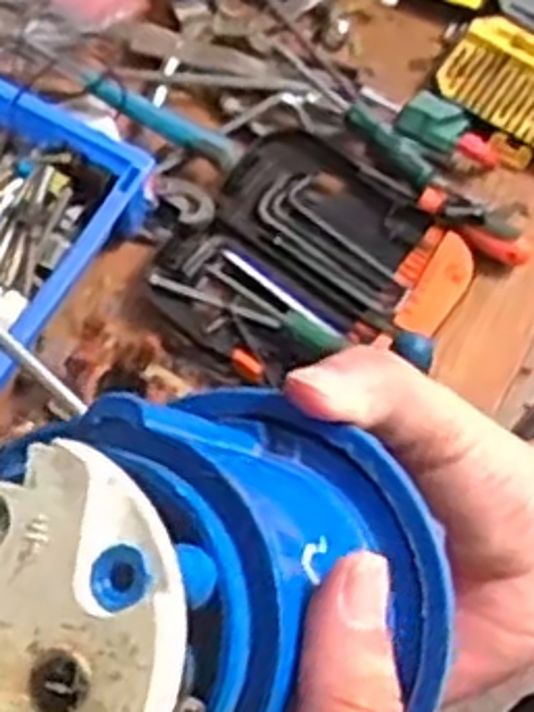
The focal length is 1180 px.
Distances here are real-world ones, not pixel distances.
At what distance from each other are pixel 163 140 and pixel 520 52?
352 millimetres

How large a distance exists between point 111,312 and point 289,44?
0.310 meters

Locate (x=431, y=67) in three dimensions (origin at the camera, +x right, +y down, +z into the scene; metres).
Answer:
(0.154, -0.272, 1.091)

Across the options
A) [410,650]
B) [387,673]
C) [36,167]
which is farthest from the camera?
[36,167]

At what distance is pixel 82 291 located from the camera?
0.959m

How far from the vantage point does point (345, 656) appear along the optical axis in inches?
8.38

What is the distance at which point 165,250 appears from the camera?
3.211 ft

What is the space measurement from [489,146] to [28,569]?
2.968 feet

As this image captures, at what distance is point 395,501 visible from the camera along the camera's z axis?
275 mm

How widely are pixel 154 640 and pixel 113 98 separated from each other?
0.874m

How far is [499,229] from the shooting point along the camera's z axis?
0.983 m

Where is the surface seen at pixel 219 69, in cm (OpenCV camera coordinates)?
(-4.3, -25.8, 105.4)

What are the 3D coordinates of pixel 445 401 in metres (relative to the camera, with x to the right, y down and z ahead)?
(0.047, 0.012, 0.307)

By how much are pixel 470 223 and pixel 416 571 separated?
73.7 cm

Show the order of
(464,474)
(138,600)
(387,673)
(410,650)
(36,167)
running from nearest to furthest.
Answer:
(138,600) → (387,673) → (410,650) → (464,474) → (36,167)

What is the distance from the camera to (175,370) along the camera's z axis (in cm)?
92.8

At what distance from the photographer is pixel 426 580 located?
27.0 cm

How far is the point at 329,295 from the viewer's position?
0.958 metres

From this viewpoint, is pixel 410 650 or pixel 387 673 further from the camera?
pixel 410 650

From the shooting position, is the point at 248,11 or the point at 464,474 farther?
the point at 248,11

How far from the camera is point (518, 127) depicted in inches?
41.52

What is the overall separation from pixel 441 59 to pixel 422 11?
0.181 ft

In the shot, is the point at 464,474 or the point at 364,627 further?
the point at 464,474
